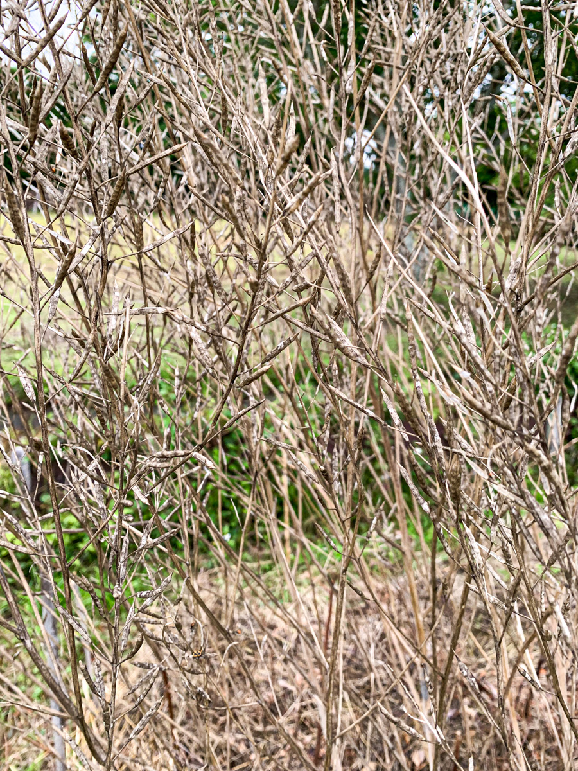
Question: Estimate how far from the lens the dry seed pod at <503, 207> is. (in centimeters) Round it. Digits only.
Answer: 51

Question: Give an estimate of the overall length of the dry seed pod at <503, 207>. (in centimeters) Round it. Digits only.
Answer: 5

